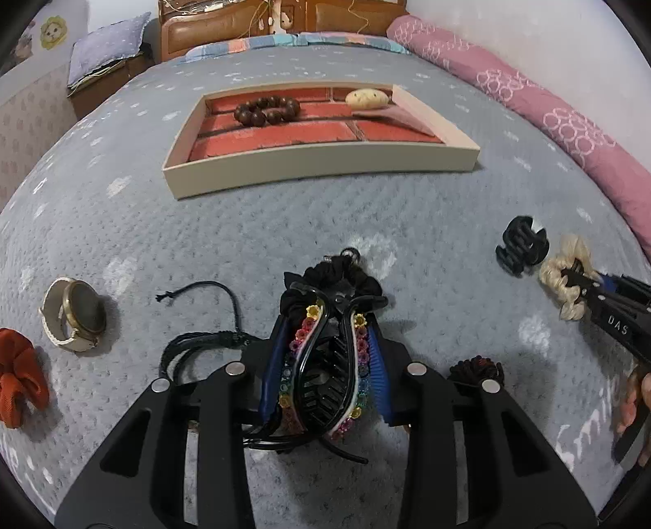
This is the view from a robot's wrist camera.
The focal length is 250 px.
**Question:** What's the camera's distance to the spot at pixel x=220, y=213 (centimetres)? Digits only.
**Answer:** 19.1

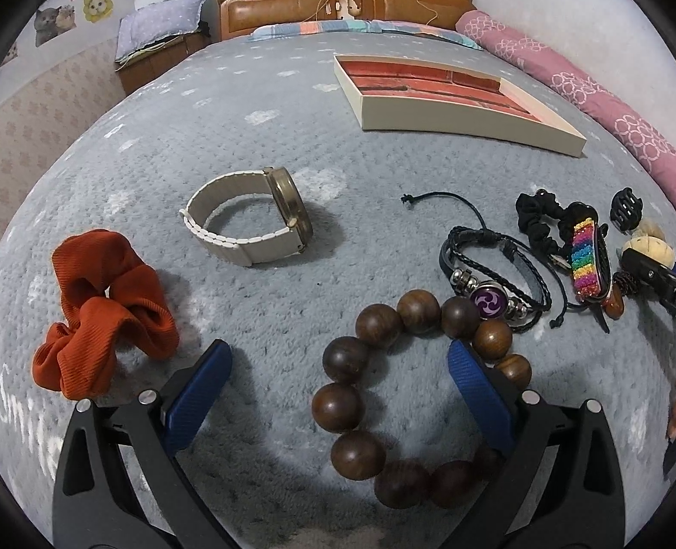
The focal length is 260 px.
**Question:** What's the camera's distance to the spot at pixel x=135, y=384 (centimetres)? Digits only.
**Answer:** 9.2

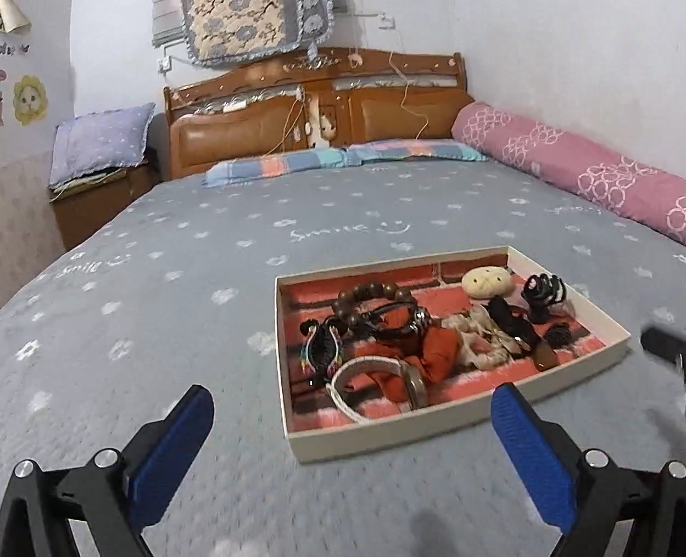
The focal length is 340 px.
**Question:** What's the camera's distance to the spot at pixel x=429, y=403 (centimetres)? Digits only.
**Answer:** 25.4

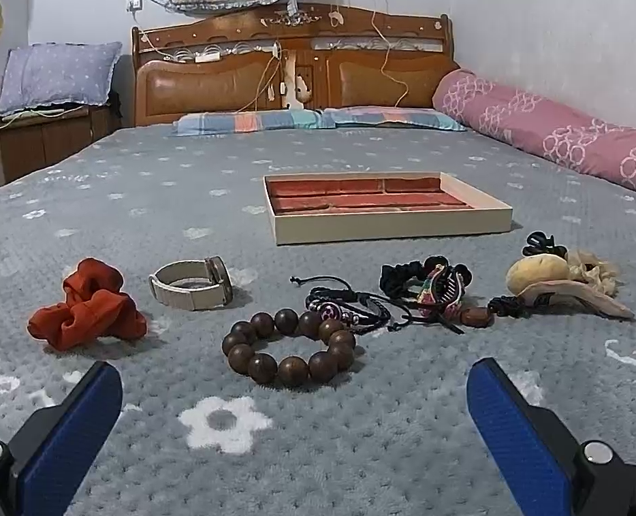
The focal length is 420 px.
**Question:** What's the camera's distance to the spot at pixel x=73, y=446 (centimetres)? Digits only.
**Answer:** 7.7

